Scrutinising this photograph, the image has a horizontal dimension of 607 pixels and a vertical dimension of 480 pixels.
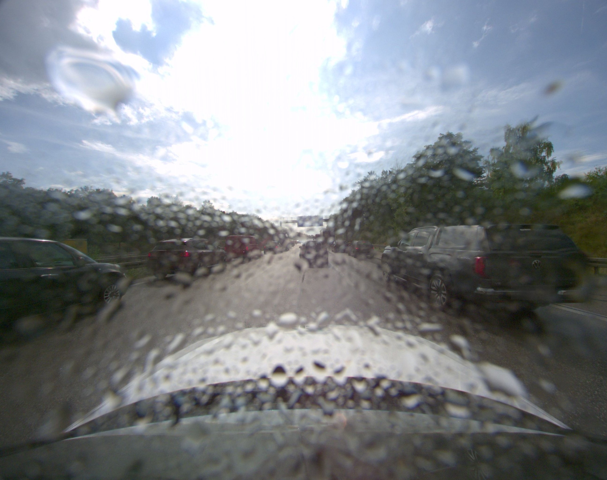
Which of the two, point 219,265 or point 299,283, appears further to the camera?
point 219,265

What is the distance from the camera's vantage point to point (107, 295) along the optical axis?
5.21 metres

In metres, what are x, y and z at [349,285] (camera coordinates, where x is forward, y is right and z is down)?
(7.45, 1.37, 1.52)

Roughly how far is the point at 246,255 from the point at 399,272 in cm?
1204

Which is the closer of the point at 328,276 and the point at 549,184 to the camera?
the point at 328,276

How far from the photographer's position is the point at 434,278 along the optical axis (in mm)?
4947

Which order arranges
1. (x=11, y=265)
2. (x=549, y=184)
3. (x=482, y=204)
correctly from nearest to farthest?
1. (x=11, y=265)
2. (x=482, y=204)
3. (x=549, y=184)

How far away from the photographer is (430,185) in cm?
2861

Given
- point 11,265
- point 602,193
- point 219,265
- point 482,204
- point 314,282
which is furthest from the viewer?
point 482,204

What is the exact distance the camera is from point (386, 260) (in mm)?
8004

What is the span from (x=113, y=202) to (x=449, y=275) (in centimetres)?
7902

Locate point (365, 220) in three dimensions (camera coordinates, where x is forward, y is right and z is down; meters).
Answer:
(76.08, 19.25, -6.12)

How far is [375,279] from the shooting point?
851 cm

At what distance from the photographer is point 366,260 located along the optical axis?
16.6 metres

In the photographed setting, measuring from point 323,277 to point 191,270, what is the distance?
5238 millimetres

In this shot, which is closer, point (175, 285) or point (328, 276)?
point (175, 285)

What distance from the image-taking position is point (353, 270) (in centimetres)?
1120

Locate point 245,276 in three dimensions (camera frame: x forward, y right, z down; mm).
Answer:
(9539, -2630, 1586)

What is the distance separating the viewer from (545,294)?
3.72m

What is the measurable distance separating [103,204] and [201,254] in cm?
6932

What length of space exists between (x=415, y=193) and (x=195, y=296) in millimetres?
26208

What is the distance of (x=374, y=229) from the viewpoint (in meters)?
51.5

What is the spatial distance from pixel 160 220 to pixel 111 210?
14.0 metres
